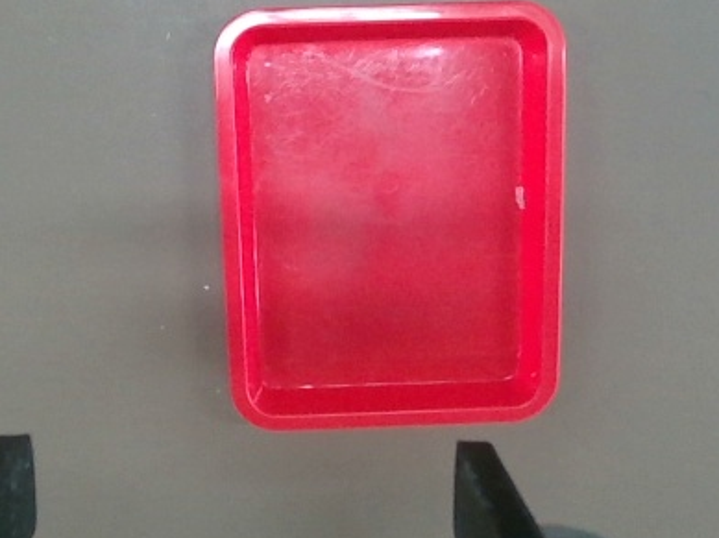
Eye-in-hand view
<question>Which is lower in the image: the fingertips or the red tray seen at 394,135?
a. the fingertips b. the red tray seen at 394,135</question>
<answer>a</answer>
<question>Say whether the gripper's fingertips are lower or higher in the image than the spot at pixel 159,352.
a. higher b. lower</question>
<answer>b</answer>
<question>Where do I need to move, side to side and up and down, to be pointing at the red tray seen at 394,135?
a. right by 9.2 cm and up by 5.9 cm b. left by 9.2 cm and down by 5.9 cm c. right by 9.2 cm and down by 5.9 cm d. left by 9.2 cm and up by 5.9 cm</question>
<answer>a</answer>
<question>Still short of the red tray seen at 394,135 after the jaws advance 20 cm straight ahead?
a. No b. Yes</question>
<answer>b</answer>
